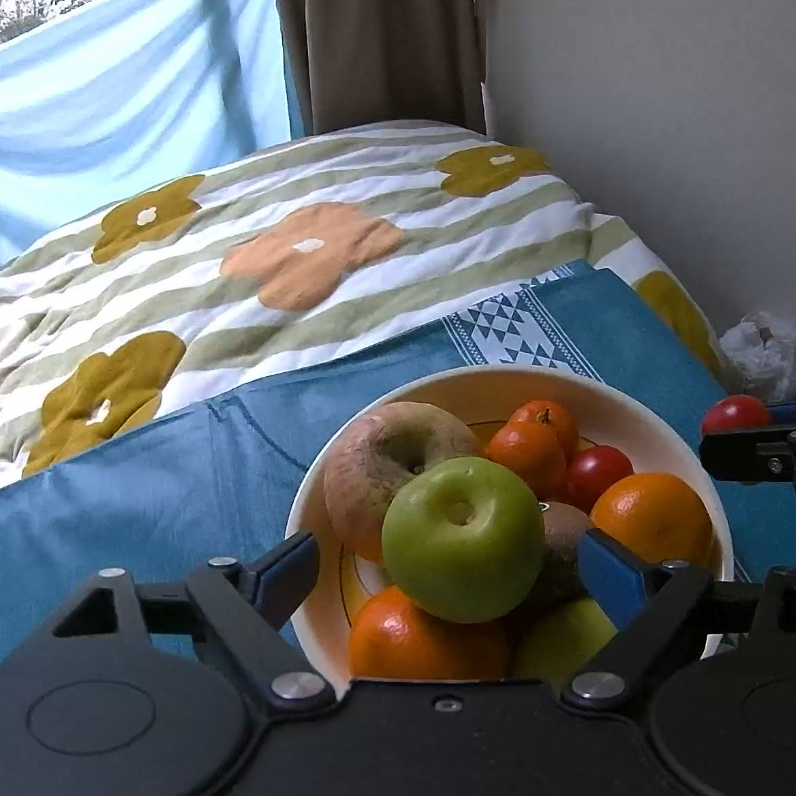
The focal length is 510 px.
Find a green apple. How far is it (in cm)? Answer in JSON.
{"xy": [463, 531], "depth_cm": 14.8}
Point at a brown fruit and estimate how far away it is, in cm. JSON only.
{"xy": [390, 445], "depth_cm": 20.4}
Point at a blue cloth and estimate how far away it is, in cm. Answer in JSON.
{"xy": [159, 82], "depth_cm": 99.7}
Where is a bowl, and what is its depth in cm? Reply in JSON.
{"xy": [482, 396], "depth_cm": 27.7}
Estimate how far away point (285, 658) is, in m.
0.069
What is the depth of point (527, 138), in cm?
114.7
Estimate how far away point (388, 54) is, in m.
1.098
